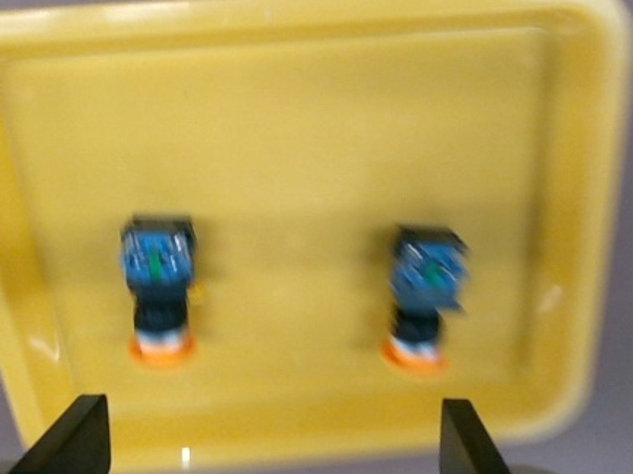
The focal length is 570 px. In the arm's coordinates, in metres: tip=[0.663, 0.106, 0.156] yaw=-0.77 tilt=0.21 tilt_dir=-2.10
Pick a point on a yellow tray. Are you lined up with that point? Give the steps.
Yellow tray: at (307, 121)
Going straight down, the gripper lands at: (281, 221)
Gap right in the image ≈ 0.015 m
Gap up in the image ≈ 0.056 m
Image right, in the arm's axes = (cos(yaw), sin(yaw)) = (cos(-0.77), sin(-0.77)) = (0.718, -0.696)
Image up, in the arm's axes = (-sin(yaw), cos(yaw)) = (0.696, 0.718)
Move = gap right * image right + gap up * image up = 0.015 * (0.718, -0.696) + 0.056 * (0.696, 0.718) = (0.050, 0.030) m
Goal = tip + move = (0.663, 0.106) + (0.050, 0.030) = (0.713, 0.136) m
Length of the move = sqrt(0.050^2 + 0.030^2) = 0.058 m
Lined up (within 0.02 m)? 0.058 >= 0.02, so no
